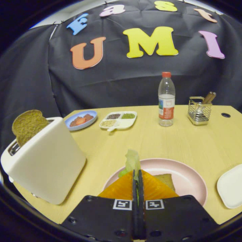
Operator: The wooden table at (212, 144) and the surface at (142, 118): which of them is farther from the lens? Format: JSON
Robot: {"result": "surface at (142, 118)"}
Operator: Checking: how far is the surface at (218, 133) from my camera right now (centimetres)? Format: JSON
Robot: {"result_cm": 28.5}
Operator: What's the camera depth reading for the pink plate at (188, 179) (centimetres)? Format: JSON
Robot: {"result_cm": 16.5}
